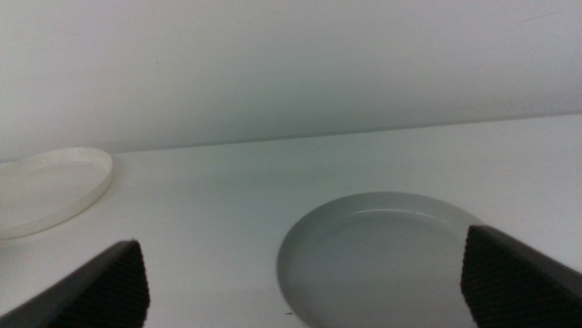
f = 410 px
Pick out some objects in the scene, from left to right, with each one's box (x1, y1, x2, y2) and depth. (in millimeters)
1. white round tray: [0, 148, 112, 240]; 527 mm
2. gray plate: [277, 192, 481, 328]; 362 mm

